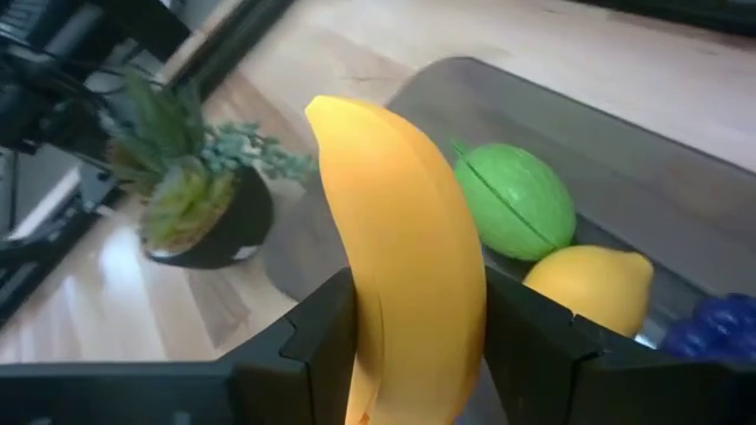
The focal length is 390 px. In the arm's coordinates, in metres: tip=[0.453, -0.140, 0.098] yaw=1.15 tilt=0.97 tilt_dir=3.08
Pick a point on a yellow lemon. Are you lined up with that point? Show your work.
Yellow lemon: pixel (590, 289)
Where the gripper would land if lowered vertically: (416, 280)
Error right in the picture ≈ 0.047 m
Error up in the picture ≈ 0.011 m (measured parallel to the ground, though from here the point appears below the landing spot)
Picture right, in the arm's axes = (cos(yaw), sin(yaw)) = (cos(1.15), sin(1.15)) = (0.408, 0.913)
Picture up, in the arm's axes = (-sin(yaw), cos(yaw)) = (-0.913, 0.408)
Move = error right × picture right + error up × picture up = 0.047 × (0.408, 0.913) + 0.011 × (-0.913, 0.408) = (0.009, 0.047) m
Target = tip + move = (0.453, -0.140) + (0.009, 0.047) = (0.462, -0.093) m
Length of the move = √(0.009² + 0.047²) = 0.048 m
Lined up (within 0.02 m)? 0.048 ≥ 0.02, so no
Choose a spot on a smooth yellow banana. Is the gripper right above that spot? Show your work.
Smooth yellow banana: pixel (406, 283)
Where the gripper would land if lowered vertically: (416, 280)
Error right in the picture ≈ 0.007 m (measured parallel to the ground, though from here the point appears left of the landing spot)
Error up in the picture ≈ -0.009 m
Picture right, in the arm's axes = (cos(yaw), sin(yaw)) = (cos(1.15), sin(1.15)) = (0.408, 0.913)
Picture up, in the arm's axes = (-sin(yaw), cos(yaw)) = (-0.913, 0.408)
Move = error right × picture right + error up × picture up = 0.007 × (0.408, 0.913) + (-0.009) × (-0.913, 0.408) = (0.011, 0.003) m
Target = tip + move = (0.453, -0.140) + (0.011, 0.003) = (0.464, -0.137) m
Length of the move = √(0.011² + 0.003²) = 0.011 m
Lined up (within 0.02 m)? 0.011 < 0.02, so yes
